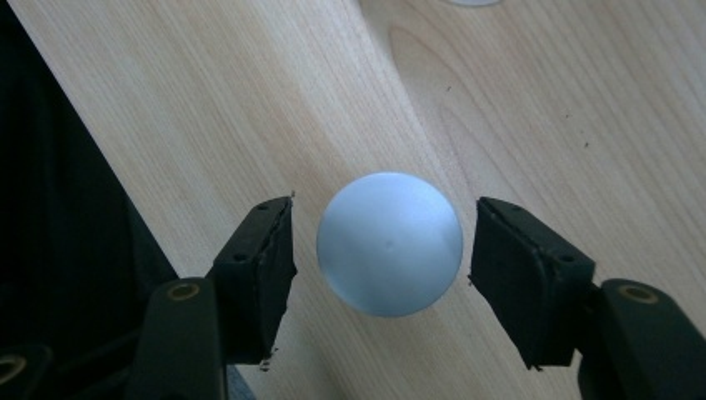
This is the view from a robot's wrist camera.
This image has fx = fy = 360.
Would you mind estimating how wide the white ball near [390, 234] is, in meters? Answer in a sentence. A gripper closing on the white ball near [390, 234] needs an opening of about 0.040 m.
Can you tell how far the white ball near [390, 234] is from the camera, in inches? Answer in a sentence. The camera is separated from the white ball near [390, 234] by 3.8 in.
